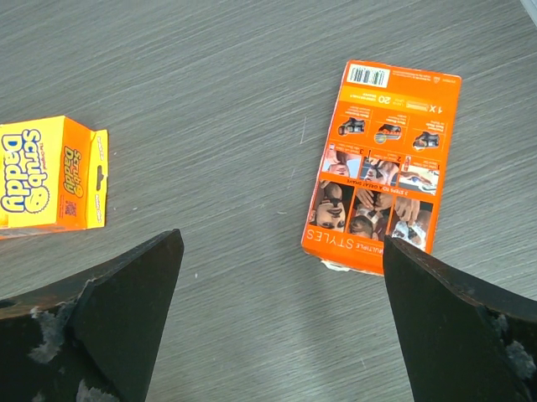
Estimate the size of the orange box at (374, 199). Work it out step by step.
Physical size: about 18.0 cm
Endpoints: (362, 271), (397, 67)
Size in the image = sqrt((397 - 362)^2 + (271 - 67)^2) = 207 px
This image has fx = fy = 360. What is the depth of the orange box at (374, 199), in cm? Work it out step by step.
Depth = focal length * physical size / size in the image = 360 * 18.0 / 207 = 31.3 cm
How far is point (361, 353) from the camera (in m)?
0.296
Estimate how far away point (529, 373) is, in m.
0.061
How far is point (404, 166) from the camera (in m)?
0.300
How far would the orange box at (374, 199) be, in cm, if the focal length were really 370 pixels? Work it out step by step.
Depth = focal length * physical size / size in the image = 370 * 18.0 / 207 = 32.2 cm
